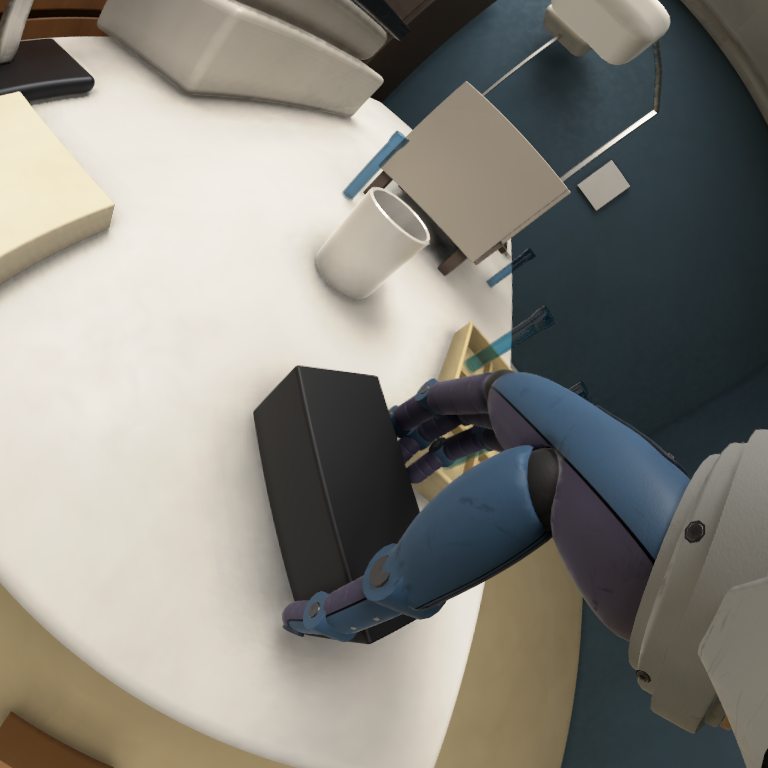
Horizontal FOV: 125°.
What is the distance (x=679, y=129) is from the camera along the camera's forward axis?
1.222 m

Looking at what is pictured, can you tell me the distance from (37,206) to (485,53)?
8.053 feet

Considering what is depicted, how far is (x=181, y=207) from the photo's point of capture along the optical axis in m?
0.226

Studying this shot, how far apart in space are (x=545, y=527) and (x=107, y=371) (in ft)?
0.654

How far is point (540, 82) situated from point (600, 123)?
43.9 cm

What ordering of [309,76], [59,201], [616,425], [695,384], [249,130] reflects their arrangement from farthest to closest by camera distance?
1. [695,384]
2. [309,76]
3. [249,130]
4. [59,201]
5. [616,425]

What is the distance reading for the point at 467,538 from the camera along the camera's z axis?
0.081m

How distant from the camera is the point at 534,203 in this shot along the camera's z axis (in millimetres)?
404

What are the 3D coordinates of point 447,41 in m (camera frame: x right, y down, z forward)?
(0.394, -2.127, 1.433)

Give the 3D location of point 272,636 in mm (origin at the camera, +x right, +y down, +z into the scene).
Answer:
(-55, 125, 137)

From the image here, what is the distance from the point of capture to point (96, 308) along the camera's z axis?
0.150 metres

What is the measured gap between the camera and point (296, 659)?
137mm

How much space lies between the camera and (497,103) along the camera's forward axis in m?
1.603

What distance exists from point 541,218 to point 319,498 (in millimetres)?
2351

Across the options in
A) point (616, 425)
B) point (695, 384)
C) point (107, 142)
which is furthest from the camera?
point (695, 384)

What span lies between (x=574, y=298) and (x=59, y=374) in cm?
257.2

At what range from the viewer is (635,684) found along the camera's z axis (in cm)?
112.0

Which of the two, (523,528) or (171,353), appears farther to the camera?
(171,353)

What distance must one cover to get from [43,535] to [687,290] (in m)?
2.907

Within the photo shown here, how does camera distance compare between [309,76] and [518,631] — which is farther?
[518,631]

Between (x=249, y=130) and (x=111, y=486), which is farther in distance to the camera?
(x=249, y=130)

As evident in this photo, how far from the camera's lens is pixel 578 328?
2250 mm

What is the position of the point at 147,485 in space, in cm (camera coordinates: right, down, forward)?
(-11.1, 4.8, 13.6)
